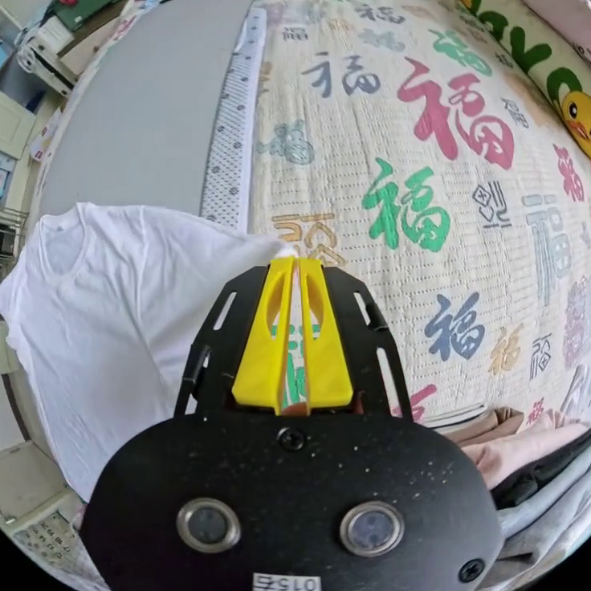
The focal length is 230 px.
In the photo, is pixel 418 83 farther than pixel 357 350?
Yes

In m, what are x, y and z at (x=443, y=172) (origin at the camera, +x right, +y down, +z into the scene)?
(0.198, -0.156, 0.233)

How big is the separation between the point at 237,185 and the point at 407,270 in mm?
226

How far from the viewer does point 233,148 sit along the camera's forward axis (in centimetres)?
24.9

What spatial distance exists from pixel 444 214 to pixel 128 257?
41.1 centimetres

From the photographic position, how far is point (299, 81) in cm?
24.4

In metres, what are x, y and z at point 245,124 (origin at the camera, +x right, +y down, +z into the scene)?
(-0.069, -0.229, 0.248)

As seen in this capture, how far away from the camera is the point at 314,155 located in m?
0.245

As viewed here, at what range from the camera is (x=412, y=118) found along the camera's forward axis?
23.2 cm

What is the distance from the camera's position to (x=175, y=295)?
253 mm

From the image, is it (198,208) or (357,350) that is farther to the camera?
(198,208)

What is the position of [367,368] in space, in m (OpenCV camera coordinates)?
(0.023, 0.023, 0.069)

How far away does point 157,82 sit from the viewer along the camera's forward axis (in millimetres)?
256

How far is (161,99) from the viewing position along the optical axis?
25.5cm

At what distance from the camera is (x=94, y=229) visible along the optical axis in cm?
26.0

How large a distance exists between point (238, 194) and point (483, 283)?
328 mm

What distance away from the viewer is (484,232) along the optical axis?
0.230m

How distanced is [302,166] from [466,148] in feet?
0.819

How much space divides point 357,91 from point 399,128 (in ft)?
0.294

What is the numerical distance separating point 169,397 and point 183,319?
11.2 cm

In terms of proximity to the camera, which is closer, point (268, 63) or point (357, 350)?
point (357, 350)
